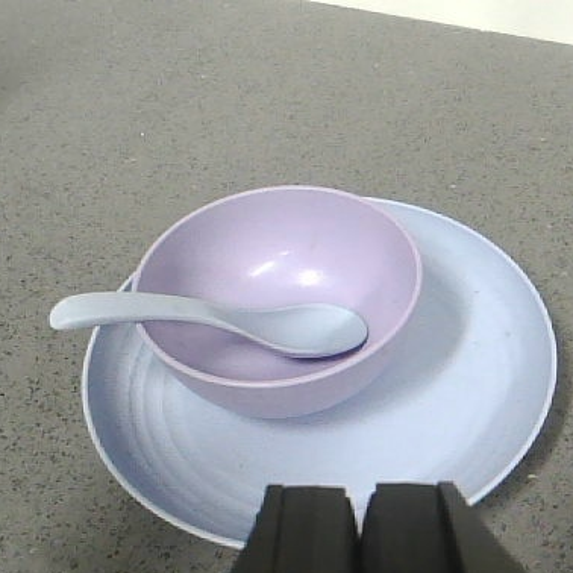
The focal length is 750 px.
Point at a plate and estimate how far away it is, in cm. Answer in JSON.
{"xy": [455, 413], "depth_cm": 35.7}
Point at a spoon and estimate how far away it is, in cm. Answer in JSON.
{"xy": [314, 329], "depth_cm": 38.5}
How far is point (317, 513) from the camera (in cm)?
10.2
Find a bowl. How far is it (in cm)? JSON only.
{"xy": [276, 246], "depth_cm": 40.1}
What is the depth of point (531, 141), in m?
0.519
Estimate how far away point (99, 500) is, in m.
0.337
